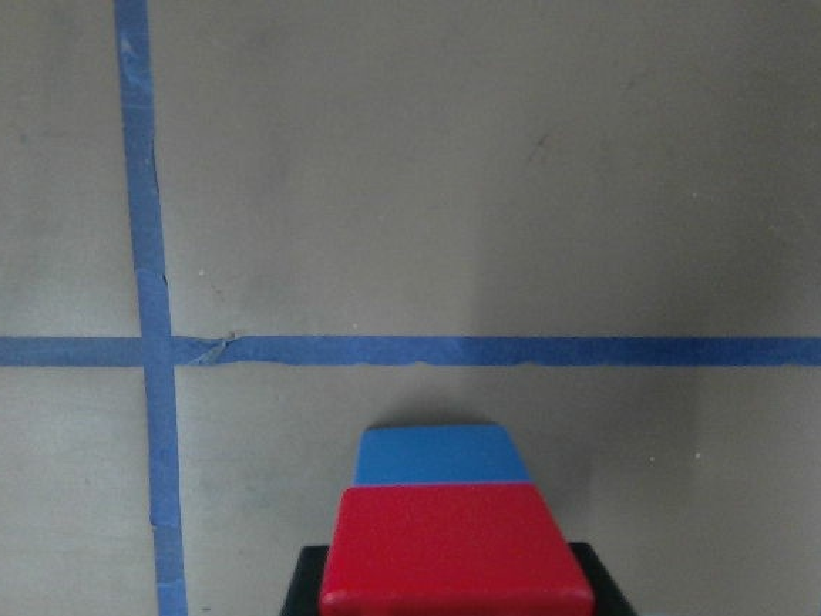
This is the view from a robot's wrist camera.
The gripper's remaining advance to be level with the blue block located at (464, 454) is 3.7 centimetres.
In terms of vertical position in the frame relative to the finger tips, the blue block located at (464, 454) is further up.
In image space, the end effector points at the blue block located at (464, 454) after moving up.
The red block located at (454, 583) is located 4.2 centimetres from the end effector's fingertips.
